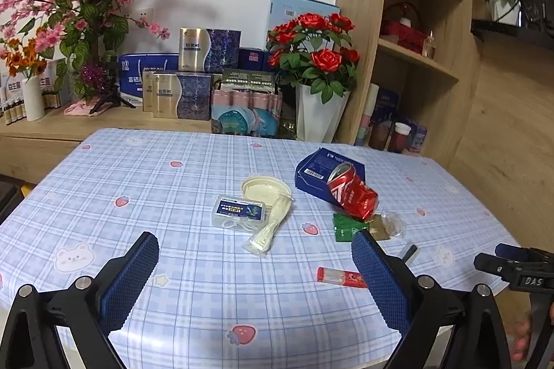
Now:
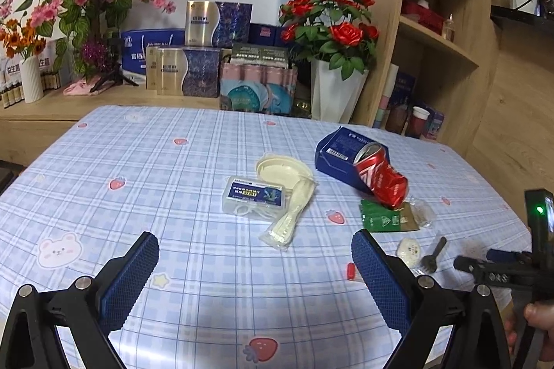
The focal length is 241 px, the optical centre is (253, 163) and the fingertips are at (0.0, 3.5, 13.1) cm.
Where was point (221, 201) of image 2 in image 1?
[211, 217]
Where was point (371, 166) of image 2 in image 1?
[341, 184]
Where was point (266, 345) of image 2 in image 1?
[246, 331]
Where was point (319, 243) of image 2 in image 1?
[294, 251]
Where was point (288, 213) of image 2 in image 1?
[267, 226]
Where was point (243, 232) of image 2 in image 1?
[229, 242]
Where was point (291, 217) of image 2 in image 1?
[269, 229]
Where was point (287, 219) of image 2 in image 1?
[266, 231]
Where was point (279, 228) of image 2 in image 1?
[258, 238]
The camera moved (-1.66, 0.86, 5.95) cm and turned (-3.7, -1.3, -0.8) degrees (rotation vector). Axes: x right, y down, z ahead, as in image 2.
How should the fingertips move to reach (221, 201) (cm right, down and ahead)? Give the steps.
Same point in image 1: (211, 217)
Lens distortion: small
Without the rotation = (211, 217) rotated by (3.7, 1.3, 0.8) degrees = (216, 200)
Parallax in x = 216 − 221 = -5 px, too small to triangulate
Estimated depth ≈ 29.7 cm
Right of the camera = (x − centre x) × depth / focal length = (221 − 253) × 29.7 / 241 = -3.9 cm
Down from the camera = (y − centre y) × depth / focal length = (201 − 163) × 29.7 / 241 = 4.7 cm
Offset = (right, down, depth) − fingertips = (-3.9, 4.7, 29.7) − (0.0, 3.5, 13.1) = (-3.9, 1.2, 16.6) cm
Is that point where the fingertips would close? no
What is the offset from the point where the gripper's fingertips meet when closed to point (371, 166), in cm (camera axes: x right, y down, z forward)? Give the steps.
Same point in image 1: (341, 184)
Lens distortion: too large to triangulate
Estimated depth ≈ 31.3 cm
Right of the camera ≈ 16.8 cm
Down from the camera ≈ 0.4 cm
Offset = (right, down, depth) − fingertips = (16.8, 0.4, 31.3) − (0.0, 3.5, 13.1) = (16.8, -3.1, 18.2) cm
Is that point where the fingertips would close? no
